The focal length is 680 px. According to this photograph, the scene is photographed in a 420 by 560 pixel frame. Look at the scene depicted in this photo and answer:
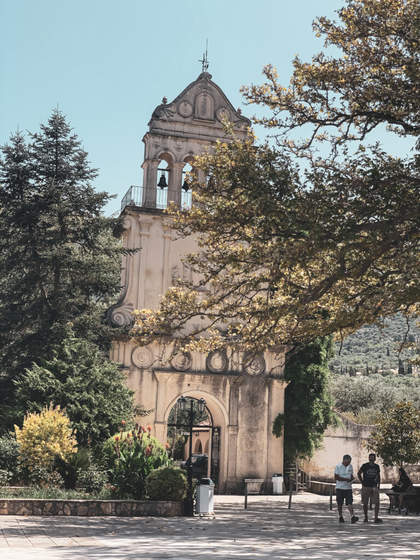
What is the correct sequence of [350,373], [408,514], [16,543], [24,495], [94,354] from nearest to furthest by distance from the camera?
[16,543]
[24,495]
[408,514]
[94,354]
[350,373]

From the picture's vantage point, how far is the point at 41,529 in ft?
40.9

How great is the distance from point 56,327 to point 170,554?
1411cm

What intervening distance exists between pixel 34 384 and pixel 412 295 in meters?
12.8

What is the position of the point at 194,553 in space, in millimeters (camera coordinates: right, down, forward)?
(-221, 4008, 9938)

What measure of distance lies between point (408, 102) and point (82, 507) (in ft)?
36.1

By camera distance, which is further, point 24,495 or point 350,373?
point 350,373

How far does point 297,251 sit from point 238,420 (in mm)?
14153

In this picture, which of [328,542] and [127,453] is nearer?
[328,542]

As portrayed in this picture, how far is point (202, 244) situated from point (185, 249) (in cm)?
992

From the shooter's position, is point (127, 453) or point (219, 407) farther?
point (219, 407)

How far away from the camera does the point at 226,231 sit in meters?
15.5

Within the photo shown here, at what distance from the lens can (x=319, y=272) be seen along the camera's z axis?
14.7 metres

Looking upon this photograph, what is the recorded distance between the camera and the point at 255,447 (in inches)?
1014

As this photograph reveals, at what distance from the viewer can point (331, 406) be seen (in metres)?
27.8

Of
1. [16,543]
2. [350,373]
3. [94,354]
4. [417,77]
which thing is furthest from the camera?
[350,373]

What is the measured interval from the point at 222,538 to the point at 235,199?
668 cm

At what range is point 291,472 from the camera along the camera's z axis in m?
26.5

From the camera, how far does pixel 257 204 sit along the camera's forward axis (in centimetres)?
1312

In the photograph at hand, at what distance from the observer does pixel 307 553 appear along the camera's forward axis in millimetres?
10336

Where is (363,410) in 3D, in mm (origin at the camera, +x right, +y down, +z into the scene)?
(8742, 7464, 38594)

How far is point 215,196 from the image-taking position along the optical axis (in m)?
14.8

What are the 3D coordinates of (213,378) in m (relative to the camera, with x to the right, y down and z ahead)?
(0.11, 3.76, 25.78)
